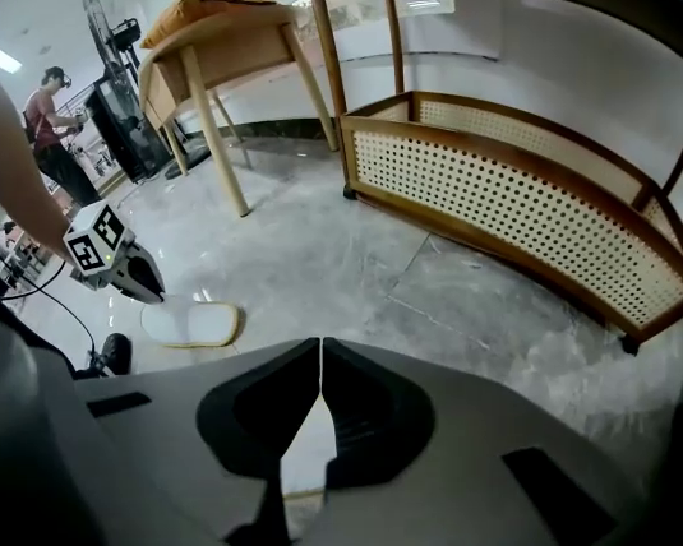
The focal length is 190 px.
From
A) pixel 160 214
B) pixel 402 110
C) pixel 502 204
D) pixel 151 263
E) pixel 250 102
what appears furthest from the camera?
pixel 250 102

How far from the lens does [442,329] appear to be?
26.0 centimetres

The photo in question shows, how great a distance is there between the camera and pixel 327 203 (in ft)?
1.469

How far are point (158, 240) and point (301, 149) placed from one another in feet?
2.140

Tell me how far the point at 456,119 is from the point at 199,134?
101.37 inches

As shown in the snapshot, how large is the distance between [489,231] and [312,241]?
313 millimetres

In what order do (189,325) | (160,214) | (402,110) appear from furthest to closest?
(160,214), (402,110), (189,325)

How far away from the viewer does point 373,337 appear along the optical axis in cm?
27.0

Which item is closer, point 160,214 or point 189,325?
point 189,325

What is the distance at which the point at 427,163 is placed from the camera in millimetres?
244

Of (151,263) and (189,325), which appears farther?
(189,325)

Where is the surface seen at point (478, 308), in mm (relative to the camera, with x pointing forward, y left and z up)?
(266, -206, -57)

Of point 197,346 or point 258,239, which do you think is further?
point 258,239

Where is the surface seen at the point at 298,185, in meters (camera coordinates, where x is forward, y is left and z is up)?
(0.519, 0.125, 0.255)

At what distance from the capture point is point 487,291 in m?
0.275

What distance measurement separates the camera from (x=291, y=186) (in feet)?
1.715

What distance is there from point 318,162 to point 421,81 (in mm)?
398

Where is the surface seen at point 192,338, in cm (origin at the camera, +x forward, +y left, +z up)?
(29.7, 27.2, -13.1)

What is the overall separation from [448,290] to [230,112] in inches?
62.48

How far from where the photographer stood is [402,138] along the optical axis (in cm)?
24.1

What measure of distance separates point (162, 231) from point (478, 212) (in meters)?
0.906

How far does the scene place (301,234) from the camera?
0.402 metres

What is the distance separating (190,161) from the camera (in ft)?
2.928
